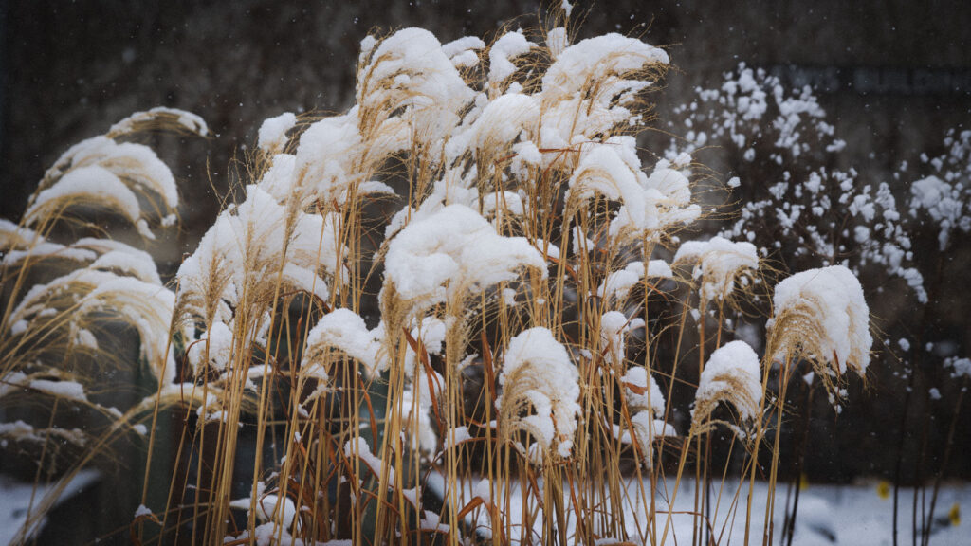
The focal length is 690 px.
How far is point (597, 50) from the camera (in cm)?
121.6
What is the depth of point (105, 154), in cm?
146.1
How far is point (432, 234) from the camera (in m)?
1.042
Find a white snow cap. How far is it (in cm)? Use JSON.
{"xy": [454, 256], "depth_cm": 110.1}
